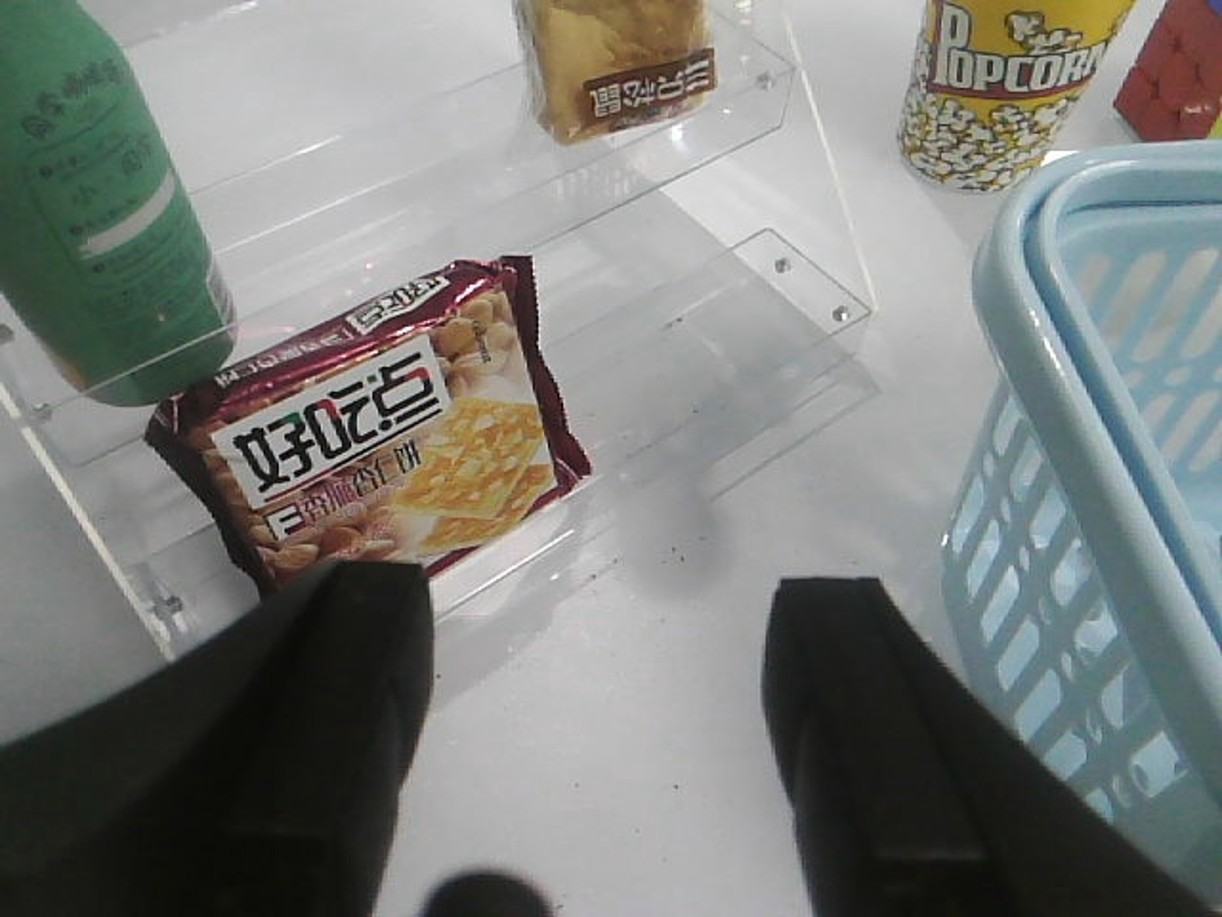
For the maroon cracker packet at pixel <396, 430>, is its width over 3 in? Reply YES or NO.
YES

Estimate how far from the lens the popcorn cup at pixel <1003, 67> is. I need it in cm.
Close to 50.1 cm.

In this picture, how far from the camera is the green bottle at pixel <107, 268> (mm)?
Depth: 292 mm.

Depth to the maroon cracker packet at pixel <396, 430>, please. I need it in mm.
I'd say 344 mm.

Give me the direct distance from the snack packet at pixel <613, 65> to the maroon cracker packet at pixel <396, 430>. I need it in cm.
Somewhere around 17.9 cm.

